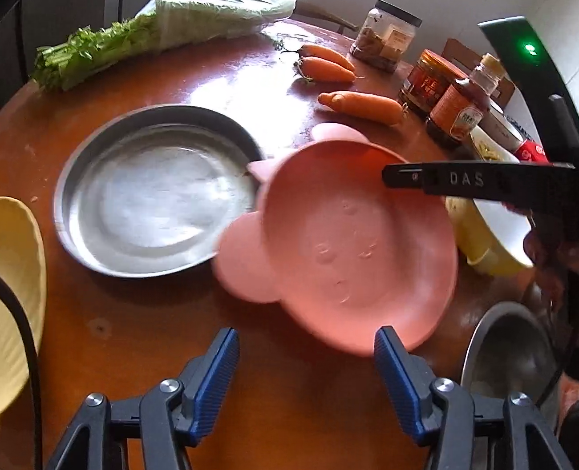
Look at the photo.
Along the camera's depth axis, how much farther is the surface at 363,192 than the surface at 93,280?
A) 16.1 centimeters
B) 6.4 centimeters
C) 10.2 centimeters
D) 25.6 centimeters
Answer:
B
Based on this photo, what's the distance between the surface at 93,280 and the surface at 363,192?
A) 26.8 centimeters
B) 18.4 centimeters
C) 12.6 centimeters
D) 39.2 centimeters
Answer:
B
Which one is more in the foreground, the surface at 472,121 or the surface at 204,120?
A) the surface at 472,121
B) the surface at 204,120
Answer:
B
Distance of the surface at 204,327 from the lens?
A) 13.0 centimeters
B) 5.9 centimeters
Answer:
A
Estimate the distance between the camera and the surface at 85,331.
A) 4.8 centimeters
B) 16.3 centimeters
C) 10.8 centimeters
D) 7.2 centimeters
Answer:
C
